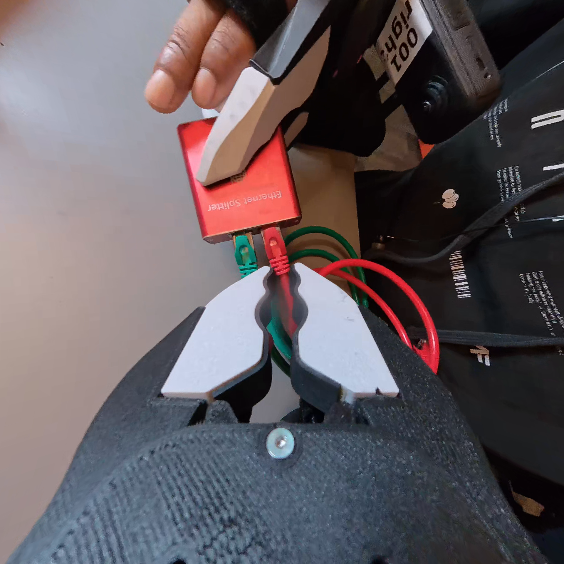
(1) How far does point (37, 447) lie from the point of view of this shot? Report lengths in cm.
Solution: 13 cm
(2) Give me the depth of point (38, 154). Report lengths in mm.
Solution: 148 mm
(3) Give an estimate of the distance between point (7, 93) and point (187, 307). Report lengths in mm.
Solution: 170 mm
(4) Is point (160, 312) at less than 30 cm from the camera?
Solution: Yep
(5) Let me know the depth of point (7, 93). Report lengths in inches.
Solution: 6 in
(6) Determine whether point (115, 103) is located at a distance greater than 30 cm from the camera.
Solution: Nope
